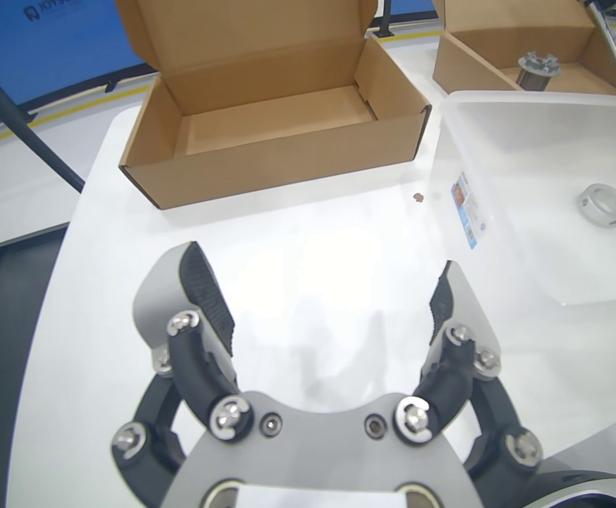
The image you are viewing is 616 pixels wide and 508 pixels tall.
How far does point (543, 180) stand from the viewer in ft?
0.889

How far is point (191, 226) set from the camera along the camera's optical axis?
278mm

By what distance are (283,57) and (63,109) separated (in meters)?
2.418

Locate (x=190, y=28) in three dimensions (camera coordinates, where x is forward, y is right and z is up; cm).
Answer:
(30.8, -15.4, 29.6)

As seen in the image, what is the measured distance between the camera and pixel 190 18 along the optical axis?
0.990 feet

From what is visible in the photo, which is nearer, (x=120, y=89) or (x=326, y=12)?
(x=326, y=12)

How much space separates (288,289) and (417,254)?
0.421 ft

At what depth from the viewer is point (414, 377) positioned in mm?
188

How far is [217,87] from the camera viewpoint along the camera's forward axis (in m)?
0.362

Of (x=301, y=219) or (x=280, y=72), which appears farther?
(x=280, y=72)

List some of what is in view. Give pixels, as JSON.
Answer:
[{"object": "metal ring", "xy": [604, 204]}, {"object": "clear plastic tray", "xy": [455, 147]}]

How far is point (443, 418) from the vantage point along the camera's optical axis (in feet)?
0.210

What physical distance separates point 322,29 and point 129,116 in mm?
350

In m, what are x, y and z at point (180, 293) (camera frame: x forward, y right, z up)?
(0.087, -0.044, -0.014)

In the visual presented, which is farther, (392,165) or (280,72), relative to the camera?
(280,72)

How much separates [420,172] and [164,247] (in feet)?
0.989

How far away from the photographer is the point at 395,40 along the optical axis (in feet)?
5.531

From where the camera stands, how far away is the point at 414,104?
0.265m
